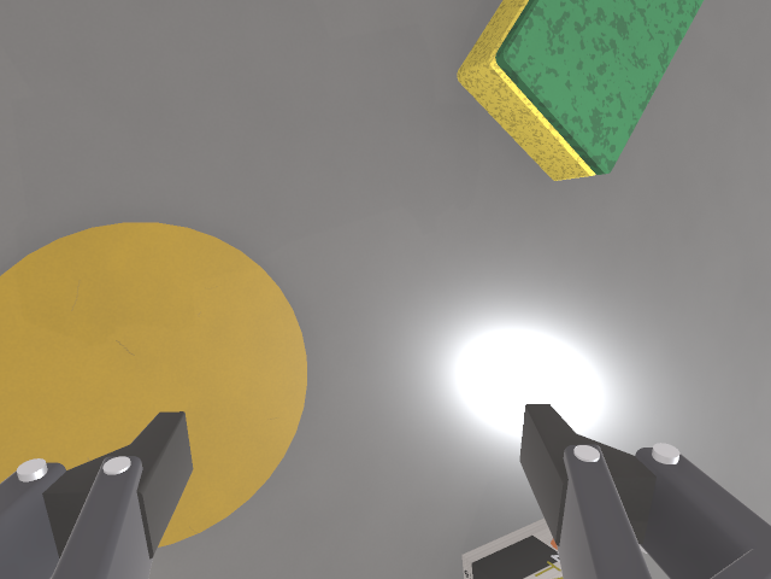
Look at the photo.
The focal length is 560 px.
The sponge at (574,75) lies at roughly 19.4 centimeters from the camera.
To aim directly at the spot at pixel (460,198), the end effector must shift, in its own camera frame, up.
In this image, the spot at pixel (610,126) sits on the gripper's right.
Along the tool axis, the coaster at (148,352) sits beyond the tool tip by 3.9 centimeters.
